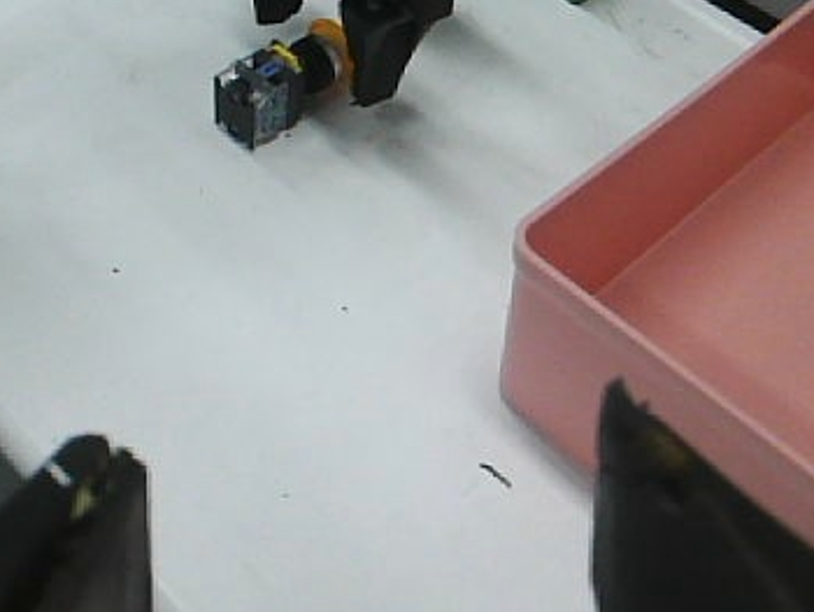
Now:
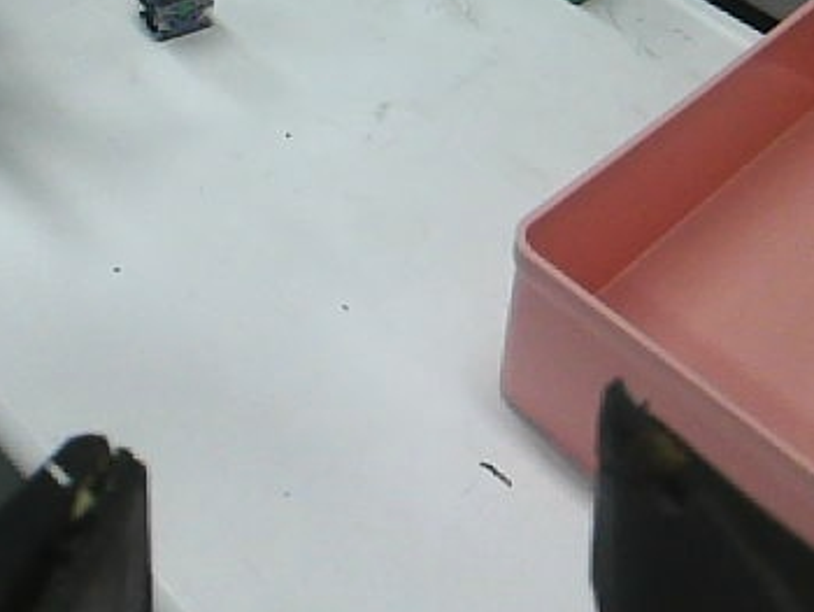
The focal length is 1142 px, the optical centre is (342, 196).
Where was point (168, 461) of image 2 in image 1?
[167, 463]
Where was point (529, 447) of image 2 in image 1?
[528, 449]
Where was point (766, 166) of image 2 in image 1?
[766, 166]
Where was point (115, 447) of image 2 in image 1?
on the gripper
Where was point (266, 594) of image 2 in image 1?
[265, 596]
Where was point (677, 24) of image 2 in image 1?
[678, 24]
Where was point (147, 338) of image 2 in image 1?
[146, 339]
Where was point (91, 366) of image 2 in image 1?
[90, 367]
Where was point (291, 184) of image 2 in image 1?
[291, 185]
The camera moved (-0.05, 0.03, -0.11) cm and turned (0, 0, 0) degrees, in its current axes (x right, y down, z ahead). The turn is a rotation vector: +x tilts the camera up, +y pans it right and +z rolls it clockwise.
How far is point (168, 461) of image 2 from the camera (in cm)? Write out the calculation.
Match in image 1: (167, 463)
Lens distortion: small
Without the rotation = (167, 463) rotated by (0, 0, 0) degrees = (167, 463)
Parallax in y = 463 - 461 = 2 px, too small to triangulate
Depth by eye ≈ 46.8 cm
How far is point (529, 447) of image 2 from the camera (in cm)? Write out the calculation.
Match in image 1: (528, 449)
Lens distortion: small
Without the rotation = (528, 449) rotated by (0, 0, 0) degrees = (528, 449)
Parallax in y = 449 - 447 = 2 px, too small to triangulate
Depth by eye ≈ 48.6 cm
